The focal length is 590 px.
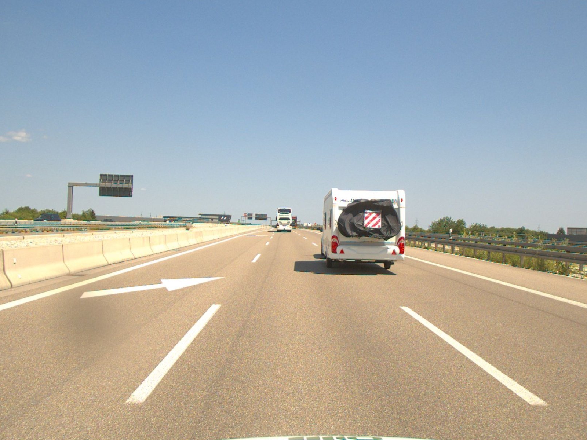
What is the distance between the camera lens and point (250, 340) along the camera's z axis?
302 inches

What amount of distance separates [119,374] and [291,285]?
876cm

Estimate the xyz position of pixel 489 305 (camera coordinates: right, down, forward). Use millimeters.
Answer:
(3750, 1564, 11271)

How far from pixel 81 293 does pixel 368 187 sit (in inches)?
385

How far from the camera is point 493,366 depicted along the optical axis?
6.41m

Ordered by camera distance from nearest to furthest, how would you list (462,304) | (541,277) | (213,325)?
1. (213,325)
2. (462,304)
3. (541,277)

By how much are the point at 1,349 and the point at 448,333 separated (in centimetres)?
578

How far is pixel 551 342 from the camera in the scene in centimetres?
780

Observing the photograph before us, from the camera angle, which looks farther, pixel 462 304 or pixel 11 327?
pixel 462 304

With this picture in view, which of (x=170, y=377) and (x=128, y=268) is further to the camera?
(x=128, y=268)

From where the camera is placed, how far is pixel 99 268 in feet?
61.9

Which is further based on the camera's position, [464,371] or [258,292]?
[258,292]

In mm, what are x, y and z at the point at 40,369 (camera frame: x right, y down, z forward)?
(-2618, 1478, 6180)

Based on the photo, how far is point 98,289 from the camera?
519 inches

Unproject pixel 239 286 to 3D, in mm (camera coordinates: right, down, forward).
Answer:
(-1301, 1514, 14275)

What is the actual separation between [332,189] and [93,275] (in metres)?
7.34

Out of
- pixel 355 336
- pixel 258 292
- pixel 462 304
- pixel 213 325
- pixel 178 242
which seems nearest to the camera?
pixel 355 336

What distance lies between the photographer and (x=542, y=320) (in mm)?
9622

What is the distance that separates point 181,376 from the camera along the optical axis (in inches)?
230

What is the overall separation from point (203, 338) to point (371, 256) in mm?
9695

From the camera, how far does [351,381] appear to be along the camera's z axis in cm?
576

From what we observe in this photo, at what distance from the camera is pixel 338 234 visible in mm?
16722

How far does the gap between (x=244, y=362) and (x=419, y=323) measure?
3.64 meters
